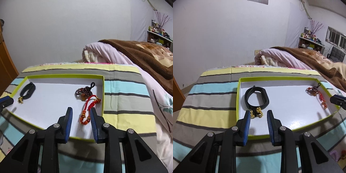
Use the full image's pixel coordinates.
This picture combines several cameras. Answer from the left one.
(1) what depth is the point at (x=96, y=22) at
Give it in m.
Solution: 0.962
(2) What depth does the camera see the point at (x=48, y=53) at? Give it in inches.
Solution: 41.9
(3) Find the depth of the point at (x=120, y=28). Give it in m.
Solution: 1.110
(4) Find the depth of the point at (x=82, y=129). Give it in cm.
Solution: 14.0
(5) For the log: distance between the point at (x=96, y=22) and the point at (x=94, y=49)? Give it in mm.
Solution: 861
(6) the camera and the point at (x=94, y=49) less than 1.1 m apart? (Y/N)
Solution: Y.
